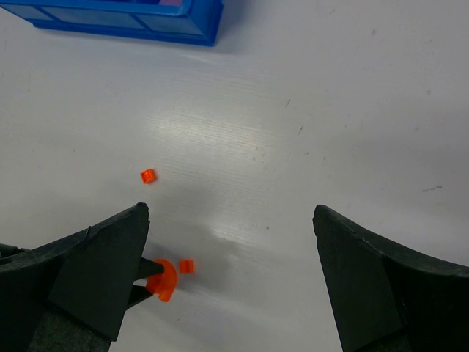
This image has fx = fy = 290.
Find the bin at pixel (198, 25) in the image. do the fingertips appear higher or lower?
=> lower
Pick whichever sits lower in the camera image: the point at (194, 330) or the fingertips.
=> the point at (194, 330)
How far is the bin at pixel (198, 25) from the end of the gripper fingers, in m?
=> 0.265 m
